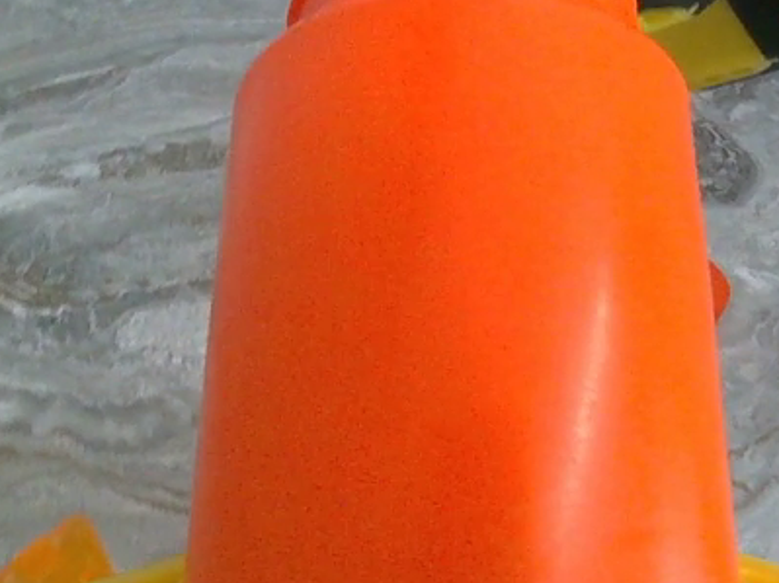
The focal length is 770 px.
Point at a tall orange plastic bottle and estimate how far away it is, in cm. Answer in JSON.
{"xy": [465, 533], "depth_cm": 5.4}
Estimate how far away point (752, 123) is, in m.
0.54
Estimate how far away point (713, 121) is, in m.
0.53
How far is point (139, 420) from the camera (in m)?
0.26
